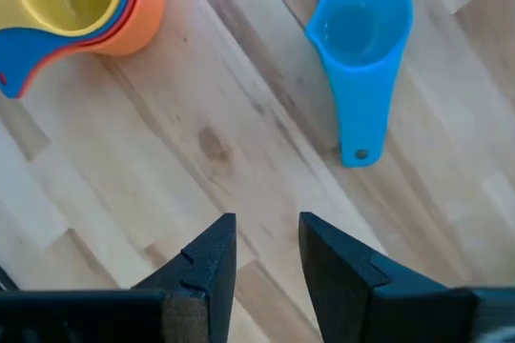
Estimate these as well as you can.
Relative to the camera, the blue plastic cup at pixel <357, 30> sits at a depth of 214 mm.
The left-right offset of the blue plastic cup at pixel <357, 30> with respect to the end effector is 69 mm to the right.
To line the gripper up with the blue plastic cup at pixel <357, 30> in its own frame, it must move 74 mm up.
